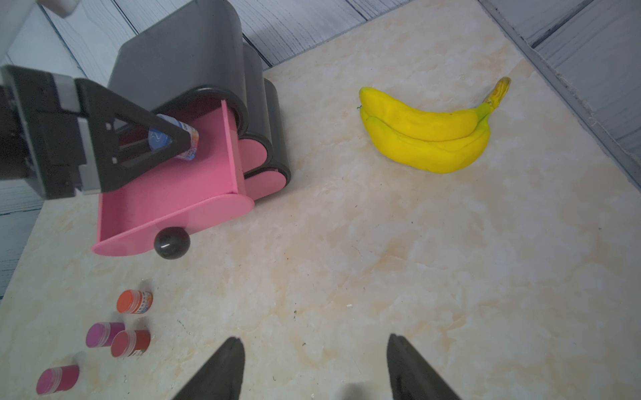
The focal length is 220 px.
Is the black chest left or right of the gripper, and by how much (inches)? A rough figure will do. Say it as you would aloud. Left by five inches.
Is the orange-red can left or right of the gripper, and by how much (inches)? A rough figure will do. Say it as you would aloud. Left by eleven inches.
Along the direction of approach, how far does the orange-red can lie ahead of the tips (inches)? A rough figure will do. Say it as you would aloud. Seven inches.
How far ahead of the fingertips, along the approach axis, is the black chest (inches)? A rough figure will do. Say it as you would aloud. Nine inches.
